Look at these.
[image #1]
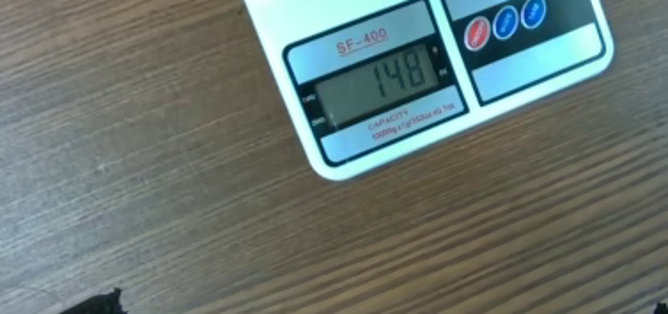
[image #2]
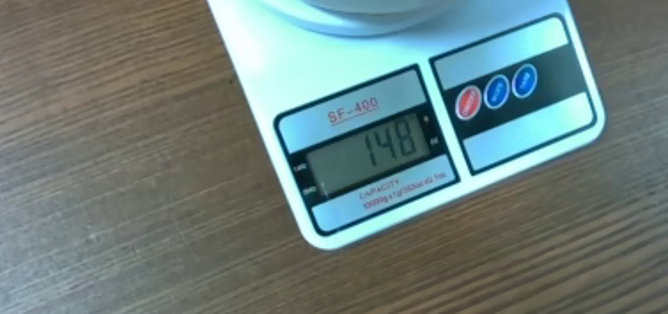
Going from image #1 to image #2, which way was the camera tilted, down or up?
up

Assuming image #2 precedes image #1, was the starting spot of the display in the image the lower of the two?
yes

